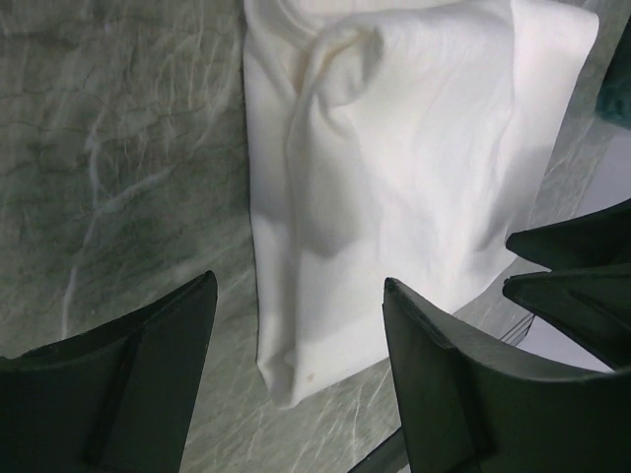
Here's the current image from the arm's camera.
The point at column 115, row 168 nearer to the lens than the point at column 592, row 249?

yes

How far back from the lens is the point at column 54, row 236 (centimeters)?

12.5 cm.

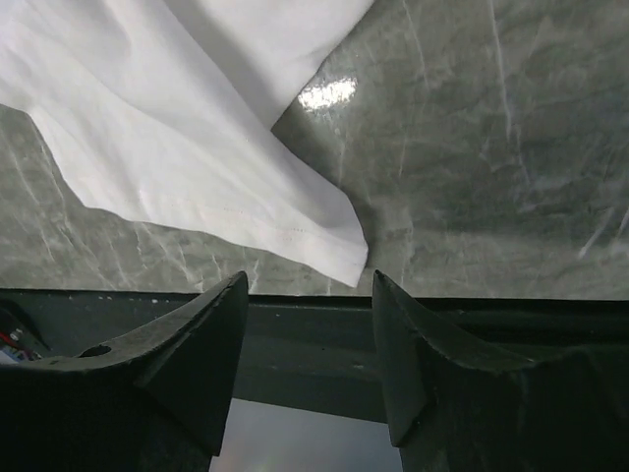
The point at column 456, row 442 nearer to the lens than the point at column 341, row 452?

yes

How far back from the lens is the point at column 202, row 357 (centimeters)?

9.5 cm.

